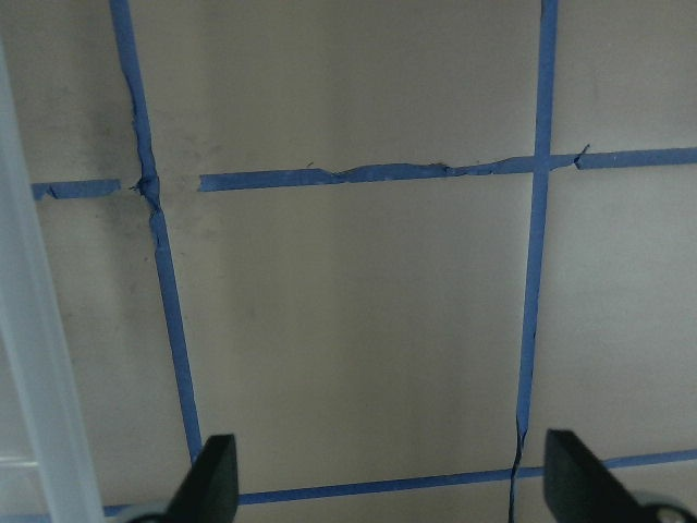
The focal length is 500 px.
In the real scene, point [389, 38] and point [247, 216] are separated by 0.13m, point to point.
The distance from the camera to point [232, 432] is 0.36m.
Point [78, 172] and point [232, 432] sit about 0.20m from each other.
